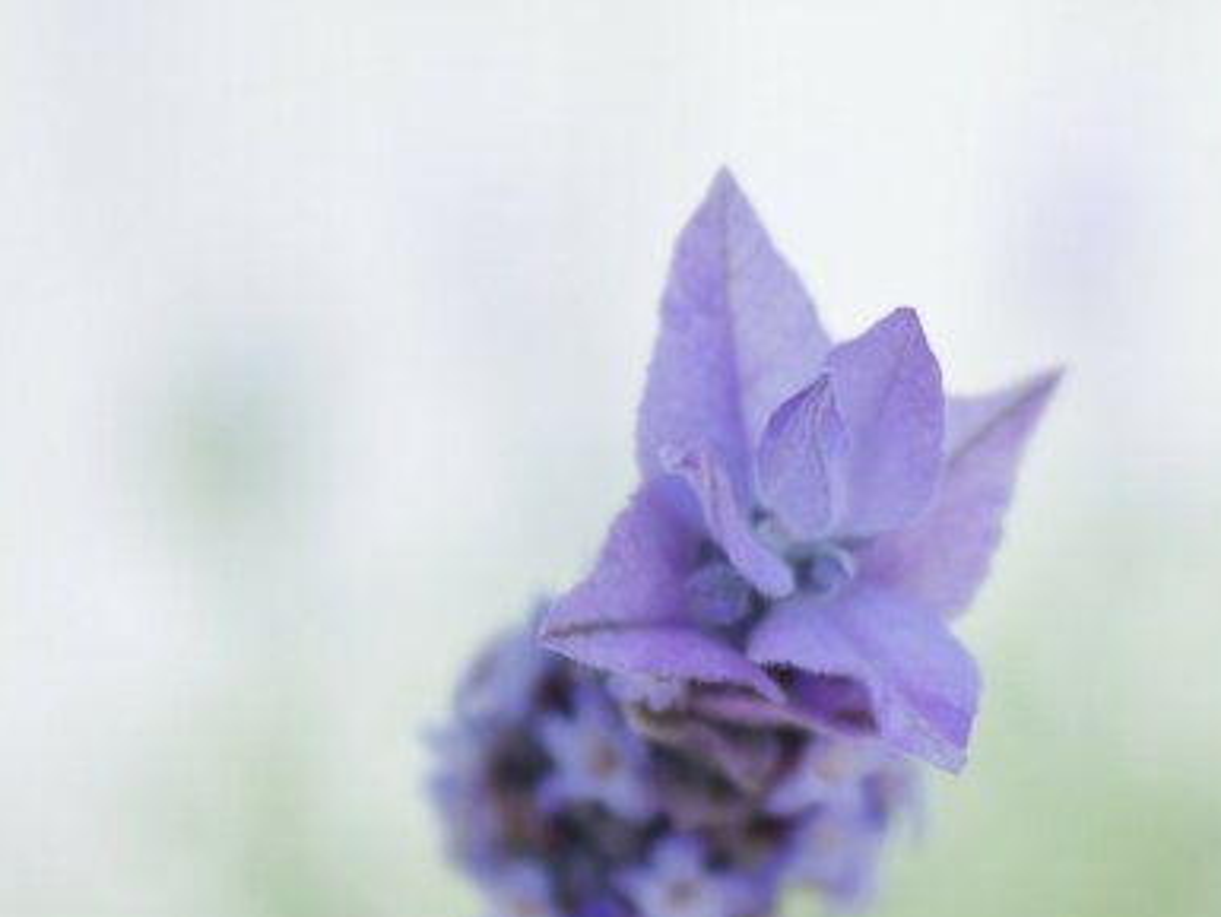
The image puts the surface at (753, 353) at a depth of 0.151 meters.
The upper petal cluster near (797, 506) and the purple petal near (724, 337) are 0.007 meters apart.
In camera coordinates, the purple petal near (724, 337) has a depth of 0.150 meters.
Seen from the camera, the upper petal cluster lies at a depth of 0.149 meters.
Along the camera's viewing axis, the surface at (632, 566) is 0.144 meters out.
The camera sees the surface at (880, 801) at a depth of 0.169 meters.
From the look of it, the surface at (965, 550) is 0.154 meters from the camera.
